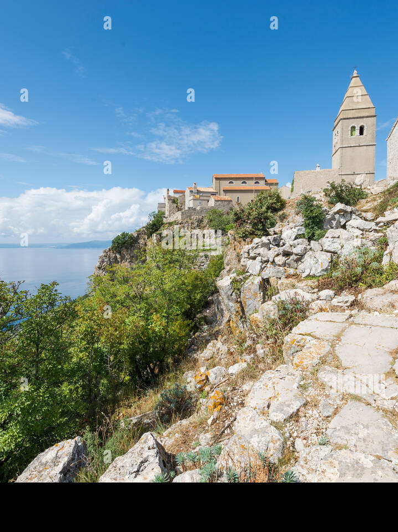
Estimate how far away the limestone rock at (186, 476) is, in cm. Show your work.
Edge pixels: (173, 478), (200, 478)
Actual span ≈ 31.6 cm
Span in pixels = 200 − 173 = 27 px
Focal length ≈ 250 px
Depth = focal length × actual span / span in pixels = 250 × 31.6 / 27 = 292.6 cm
